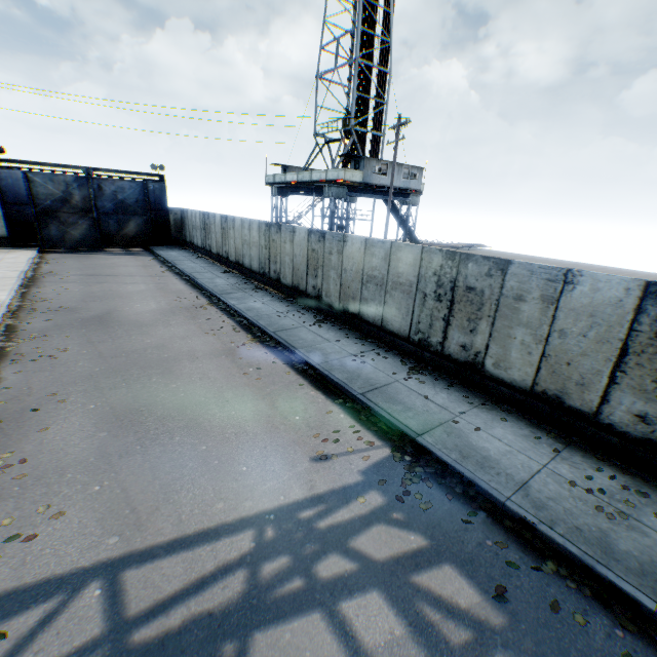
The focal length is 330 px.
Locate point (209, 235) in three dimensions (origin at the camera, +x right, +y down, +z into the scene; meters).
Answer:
(-8.91, -6.98, 24.69)

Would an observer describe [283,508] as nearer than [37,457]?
Yes

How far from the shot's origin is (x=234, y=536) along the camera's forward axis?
470 cm

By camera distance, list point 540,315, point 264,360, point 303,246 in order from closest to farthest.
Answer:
point 540,315
point 264,360
point 303,246

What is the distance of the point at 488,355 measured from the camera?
8.32 m

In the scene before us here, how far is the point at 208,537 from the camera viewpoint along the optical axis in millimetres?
4668

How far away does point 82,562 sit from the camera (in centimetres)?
425

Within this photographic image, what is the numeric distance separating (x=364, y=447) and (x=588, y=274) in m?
5.54

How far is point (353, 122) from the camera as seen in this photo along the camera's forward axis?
27.7 metres

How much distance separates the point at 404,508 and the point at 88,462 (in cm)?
554

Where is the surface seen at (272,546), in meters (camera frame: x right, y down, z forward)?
(-0.78, 3.05, 4.60)

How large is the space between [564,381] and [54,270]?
24990 millimetres

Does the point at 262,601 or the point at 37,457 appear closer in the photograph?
the point at 262,601

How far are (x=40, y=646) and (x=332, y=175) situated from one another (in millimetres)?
26862

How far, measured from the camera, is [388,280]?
35.1ft

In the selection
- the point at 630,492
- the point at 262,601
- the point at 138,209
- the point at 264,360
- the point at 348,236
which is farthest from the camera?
the point at 138,209

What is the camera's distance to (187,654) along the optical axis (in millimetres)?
3455

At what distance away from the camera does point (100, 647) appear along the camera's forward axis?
3.46 m

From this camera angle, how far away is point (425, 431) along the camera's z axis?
6926 millimetres

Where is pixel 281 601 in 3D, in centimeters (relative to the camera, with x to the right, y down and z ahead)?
(-57, 330, 397)

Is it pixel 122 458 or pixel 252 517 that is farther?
pixel 122 458

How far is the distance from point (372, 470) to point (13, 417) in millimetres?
7430

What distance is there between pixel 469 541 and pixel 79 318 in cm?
1412
